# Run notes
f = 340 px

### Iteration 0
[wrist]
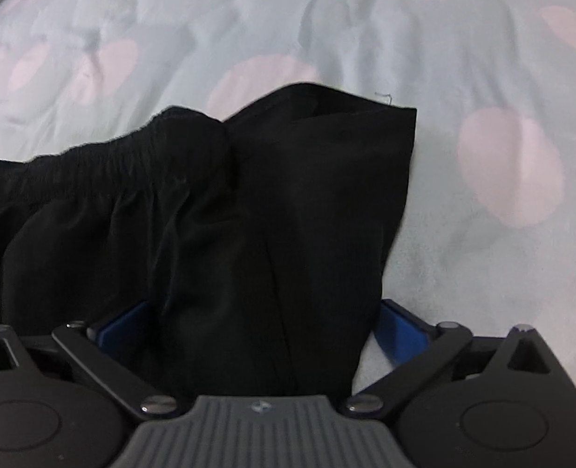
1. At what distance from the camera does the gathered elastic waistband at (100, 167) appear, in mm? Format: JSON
{"estimate_mm": 135}
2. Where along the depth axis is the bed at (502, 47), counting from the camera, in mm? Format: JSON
{"estimate_mm": 189}
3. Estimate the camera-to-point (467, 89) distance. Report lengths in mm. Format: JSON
{"estimate_mm": 181}
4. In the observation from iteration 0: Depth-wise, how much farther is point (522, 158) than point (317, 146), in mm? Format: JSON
{"estimate_mm": 23}
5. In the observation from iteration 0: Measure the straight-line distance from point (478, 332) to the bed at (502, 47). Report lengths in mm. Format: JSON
{"estimate_mm": 196}

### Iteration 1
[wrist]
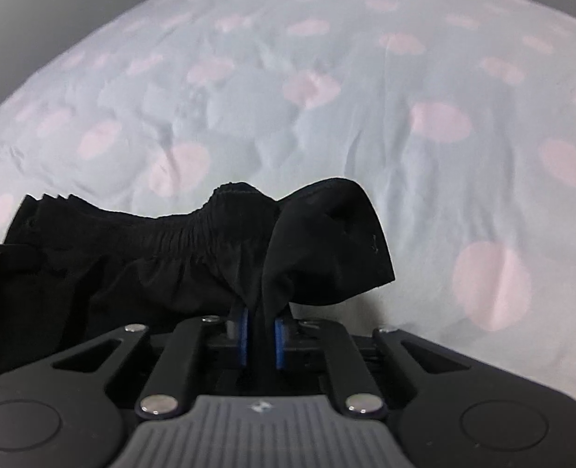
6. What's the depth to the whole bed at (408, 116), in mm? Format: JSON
{"estimate_mm": 344}
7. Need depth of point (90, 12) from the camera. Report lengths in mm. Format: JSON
{"estimate_mm": 1300}
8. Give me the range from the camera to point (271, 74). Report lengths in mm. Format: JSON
{"estimate_mm": 419}
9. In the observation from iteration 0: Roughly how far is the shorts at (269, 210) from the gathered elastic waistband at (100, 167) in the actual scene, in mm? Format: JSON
{"estimate_mm": 77}
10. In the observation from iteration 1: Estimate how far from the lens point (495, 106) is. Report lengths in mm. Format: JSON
{"estimate_mm": 341}
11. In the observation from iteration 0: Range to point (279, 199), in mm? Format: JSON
{"estimate_mm": 134}
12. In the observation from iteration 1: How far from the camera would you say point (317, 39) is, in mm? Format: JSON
{"estimate_mm": 466}
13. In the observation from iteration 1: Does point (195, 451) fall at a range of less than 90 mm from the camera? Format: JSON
{"estimate": true}
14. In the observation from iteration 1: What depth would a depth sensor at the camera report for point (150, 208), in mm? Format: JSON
{"estimate_mm": 312}
